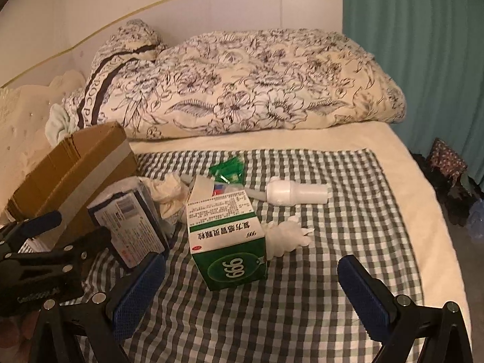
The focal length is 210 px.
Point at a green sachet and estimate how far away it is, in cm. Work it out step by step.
Location: (228, 170)
Endpoints: (209, 169), (244, 170)
Size in the image = sqrt((244 - 209)^2 + (170 - 169)^2) = 35 px
Actual size: about 6.9 cm
Depth = focal length * actual size / size in the image = 210 * 6.9 / 35 = 41.4 cm
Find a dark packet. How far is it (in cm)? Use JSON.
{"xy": [131, 224], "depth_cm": 25.0}
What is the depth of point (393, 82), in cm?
53.2
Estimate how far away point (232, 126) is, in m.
0.508
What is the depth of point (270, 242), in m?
0.278
